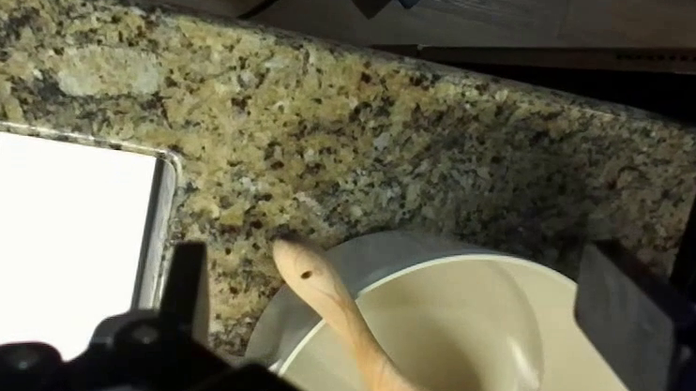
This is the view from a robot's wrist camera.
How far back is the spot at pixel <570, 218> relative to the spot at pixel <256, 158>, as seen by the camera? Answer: Roughly 0.085 m.
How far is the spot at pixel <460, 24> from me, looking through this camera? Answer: Roughly 1.397 m.
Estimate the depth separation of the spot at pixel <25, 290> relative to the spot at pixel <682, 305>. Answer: Roughly 0.433 m.
